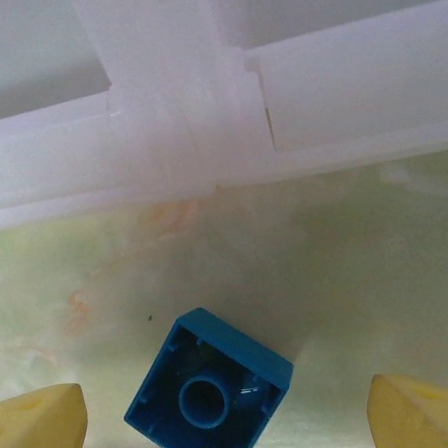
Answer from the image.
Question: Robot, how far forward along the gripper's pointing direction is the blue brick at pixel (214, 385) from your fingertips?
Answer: ~1.2 centimetres

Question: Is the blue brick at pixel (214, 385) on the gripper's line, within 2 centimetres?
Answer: Yes

